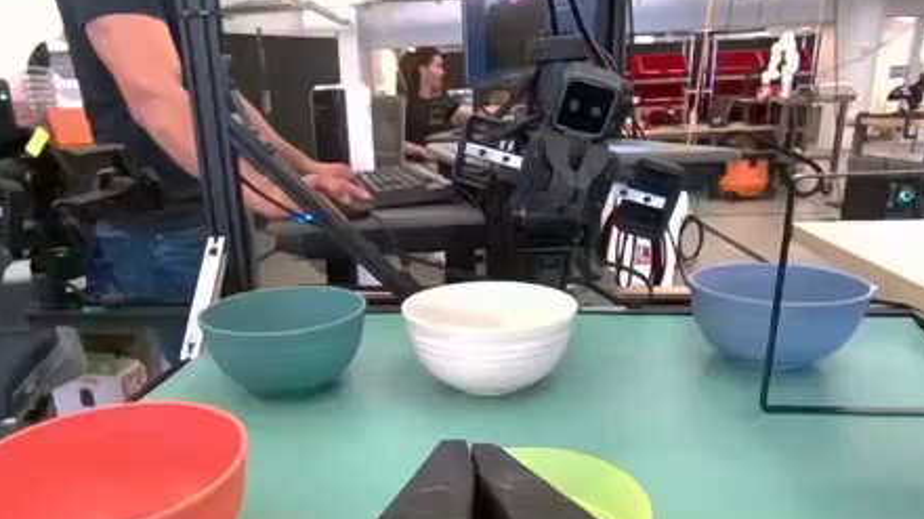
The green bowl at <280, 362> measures 133 millimetres across.
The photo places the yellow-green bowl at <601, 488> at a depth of 376 millimetres.
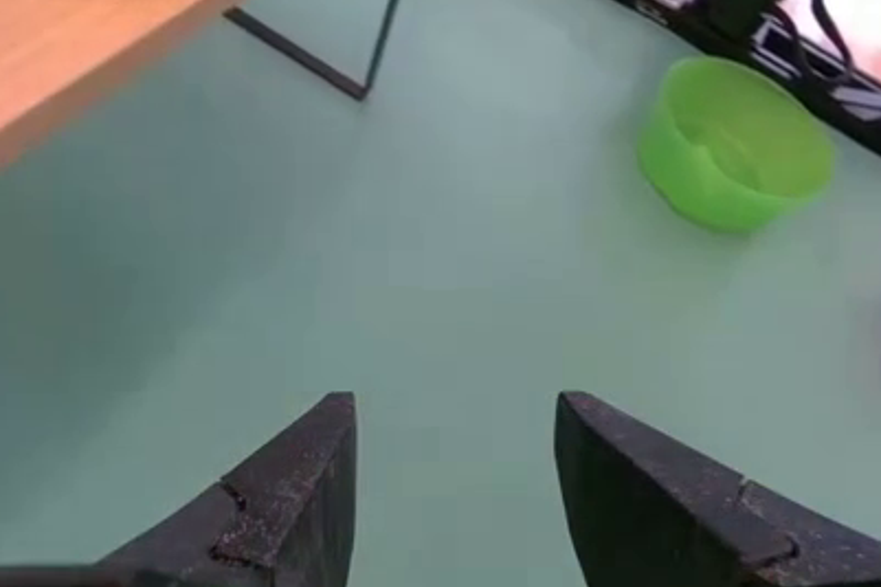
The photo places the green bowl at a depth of 492 millimetres.
